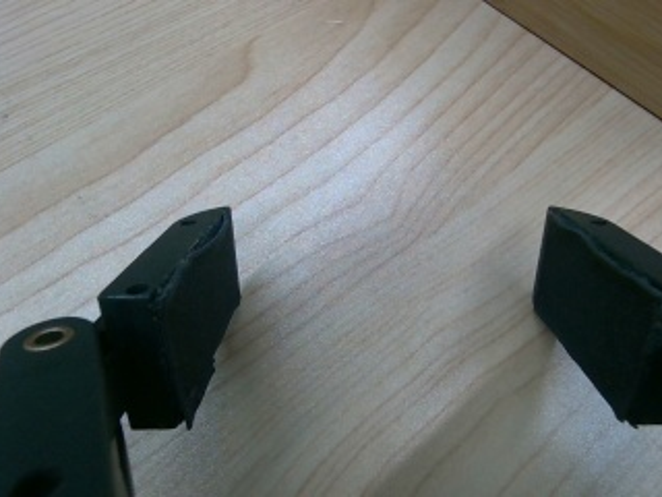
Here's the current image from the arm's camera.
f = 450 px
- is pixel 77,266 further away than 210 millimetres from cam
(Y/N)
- N
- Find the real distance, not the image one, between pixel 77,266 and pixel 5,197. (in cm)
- about 3.0 centimetres
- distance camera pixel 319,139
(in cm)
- about 12.3 centimetres
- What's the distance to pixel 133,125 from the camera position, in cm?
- about 12.9 centimetres
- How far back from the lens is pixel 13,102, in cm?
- about 13.4 centimetres
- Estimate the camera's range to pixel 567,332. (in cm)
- about 8.1 centimetres
